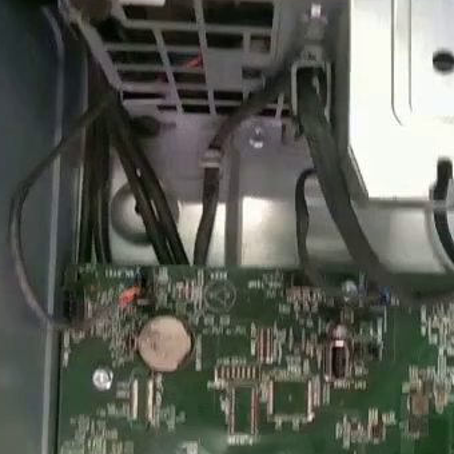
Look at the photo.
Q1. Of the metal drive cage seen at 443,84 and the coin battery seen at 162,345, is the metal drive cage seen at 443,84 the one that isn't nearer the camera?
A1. No

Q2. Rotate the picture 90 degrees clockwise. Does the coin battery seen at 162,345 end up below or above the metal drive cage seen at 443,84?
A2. Above

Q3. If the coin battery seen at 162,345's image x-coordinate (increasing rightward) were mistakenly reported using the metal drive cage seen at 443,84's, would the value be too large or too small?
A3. Too large

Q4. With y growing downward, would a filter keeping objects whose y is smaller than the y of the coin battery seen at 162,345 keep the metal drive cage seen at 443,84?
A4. Yes

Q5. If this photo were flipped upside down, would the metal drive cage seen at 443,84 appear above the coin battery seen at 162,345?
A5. No

